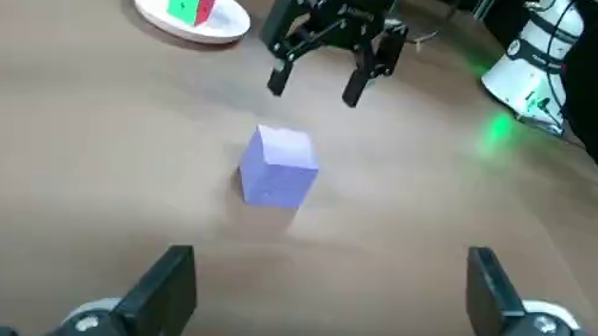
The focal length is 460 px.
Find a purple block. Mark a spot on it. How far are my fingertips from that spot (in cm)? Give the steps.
Where the fingertips would meet: at (333, 254), depth ~ 15.6 cm
Purple block: at (278, 166), depth ~ 45.1 cm
Ahead = object depth - fingertip depth = 45.1 - 15.6 = 29.5 cm
Right of the fingertips ~ -7.0 cm
Down from the fingertips ~ 1.0 cm
Straight-line distance = sqrt(ahead**2 + right**2 + down**2) = sqrt(29.5**2 + (-7.0)**2 + 1.0**2) = 30.3 cm
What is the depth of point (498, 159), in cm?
83.0
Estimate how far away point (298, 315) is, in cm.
40.1
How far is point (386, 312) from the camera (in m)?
0.45
